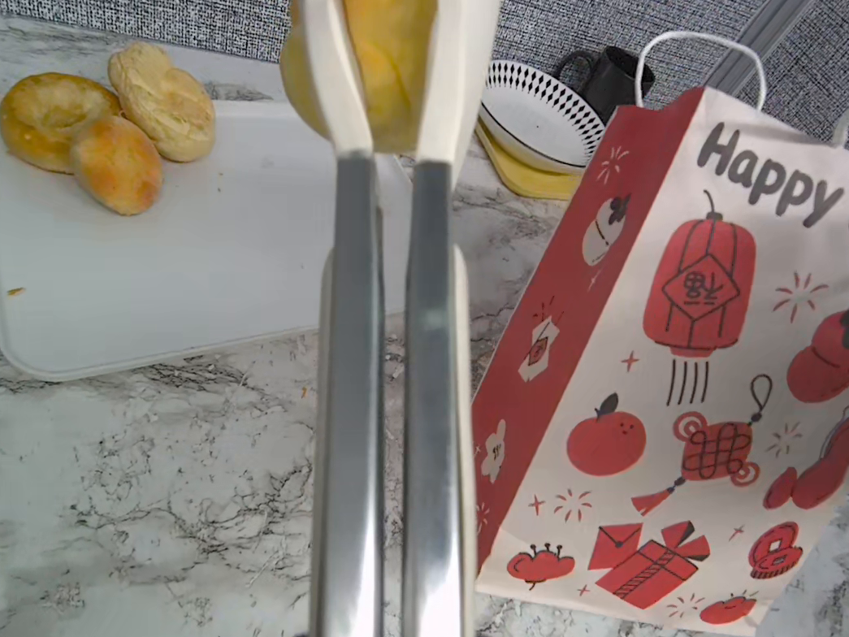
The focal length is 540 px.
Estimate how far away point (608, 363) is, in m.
0.26
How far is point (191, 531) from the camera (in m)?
0.33
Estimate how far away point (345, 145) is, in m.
0.09
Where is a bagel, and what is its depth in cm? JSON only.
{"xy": [53, 101], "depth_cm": 42.7}
